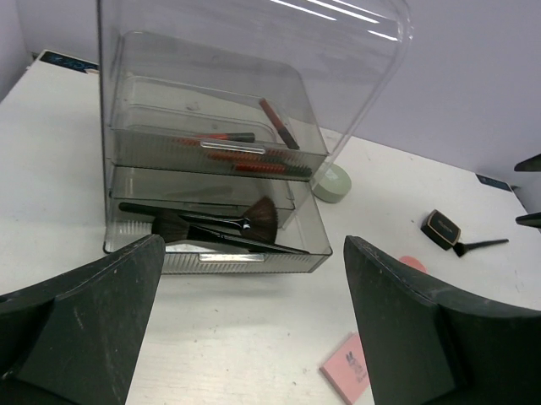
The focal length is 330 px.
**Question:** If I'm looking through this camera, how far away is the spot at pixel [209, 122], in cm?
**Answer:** Close to 50 cm.

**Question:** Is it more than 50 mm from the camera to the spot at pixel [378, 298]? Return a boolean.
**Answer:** true

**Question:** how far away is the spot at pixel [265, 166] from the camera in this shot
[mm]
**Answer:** Somewhere near 396 mm.

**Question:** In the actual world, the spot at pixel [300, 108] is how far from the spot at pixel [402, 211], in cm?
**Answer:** Somewhere around 32 cm.

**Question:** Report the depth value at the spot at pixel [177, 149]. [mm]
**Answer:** Somewhere near 351 mm.

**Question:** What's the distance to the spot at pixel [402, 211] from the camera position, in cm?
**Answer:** About 64 cm from the camera.

